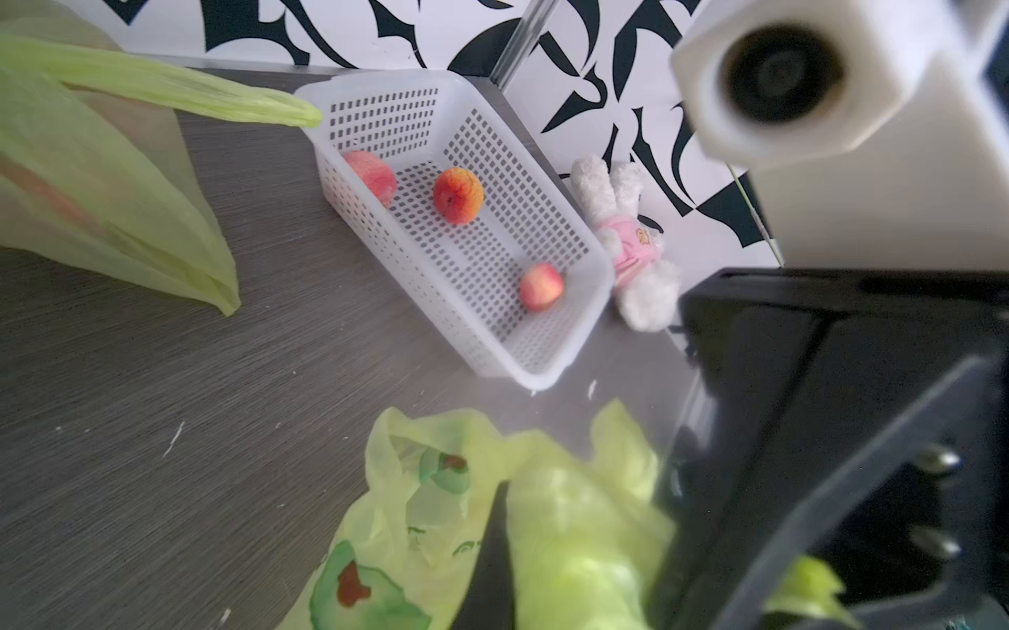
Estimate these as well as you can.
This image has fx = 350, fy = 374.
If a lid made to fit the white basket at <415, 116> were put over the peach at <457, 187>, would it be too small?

no

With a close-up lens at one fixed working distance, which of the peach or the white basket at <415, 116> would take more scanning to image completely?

the white basket

